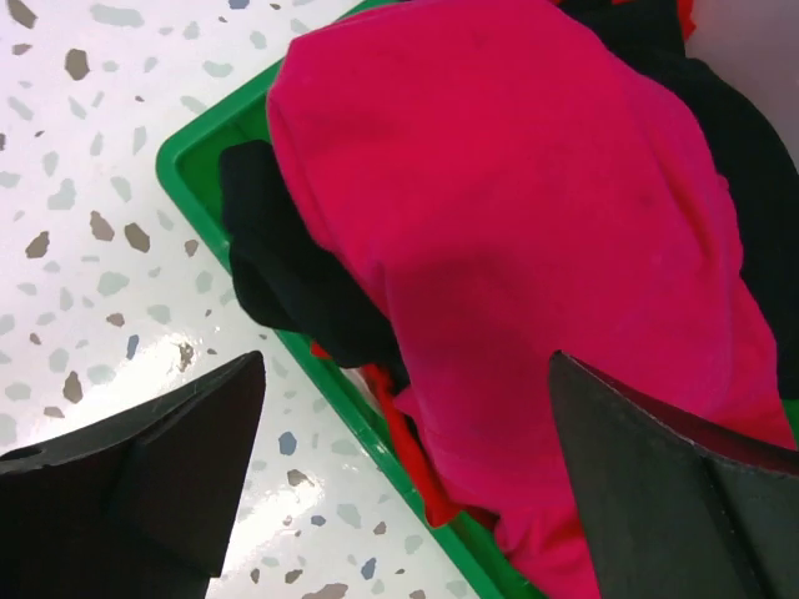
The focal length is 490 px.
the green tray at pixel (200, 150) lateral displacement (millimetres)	108 left
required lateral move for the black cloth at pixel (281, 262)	left
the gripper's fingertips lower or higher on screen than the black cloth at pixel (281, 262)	lower
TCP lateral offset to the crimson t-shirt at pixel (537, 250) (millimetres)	46 right
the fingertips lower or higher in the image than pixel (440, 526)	higher
